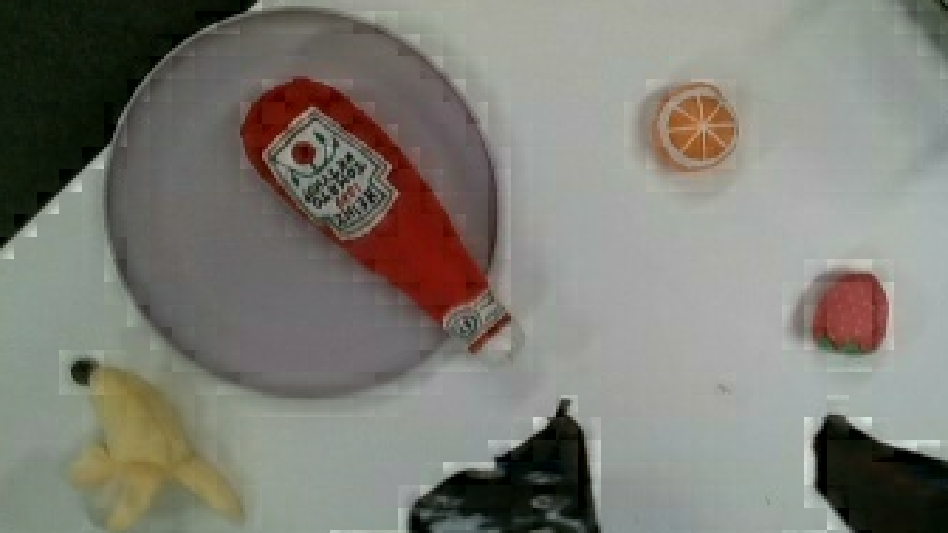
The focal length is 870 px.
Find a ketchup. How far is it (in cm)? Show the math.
Pixel: (368, 207)
Endpoints: (263, 95), (506, 338)
Size in the image = √((506 - 263)² + (338 - 95)²) = 344 px
True size ≈ 20.5 cm
Depth = focal length · true size / size in the image = 870 · 20.5 / 344 = 51.8 cm
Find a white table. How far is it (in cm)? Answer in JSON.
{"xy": [658, 291], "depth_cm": 55.6}
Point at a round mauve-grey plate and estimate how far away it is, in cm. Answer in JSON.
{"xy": [190, 305], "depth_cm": 54.2}
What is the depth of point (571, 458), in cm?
14.0
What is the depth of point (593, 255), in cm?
55.6
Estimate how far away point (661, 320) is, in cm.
55.5
